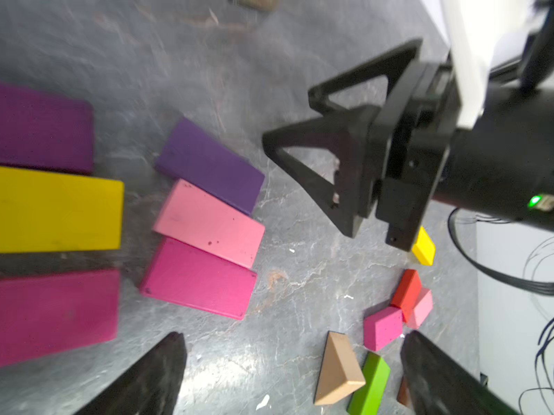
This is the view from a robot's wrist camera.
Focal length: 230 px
Input: From the camera, how far is the spot at pixel x=350, y=221?
Output: Roughly 125 millimetres.
Input: From the camera, how far is the magenta-purple brick at x=26, y=125?
Output: Roughly 97 millimetres.
Input: From the camera, how far is the spot at pixel x=548, y=160?
Output: Roughly 82 millimetres.
Input: From the camera, how far is the spot at pixel x=413, y=93?
Output: Roughly 98 millimetres.
Input: From the camera, how far is the spot at pixel x=24, y=270?
Output: Roughly 105 millimetres.
Input: From the camera, how far is the spot at pixel x=321, y=261?
Output: Roughly 212 millimetres.
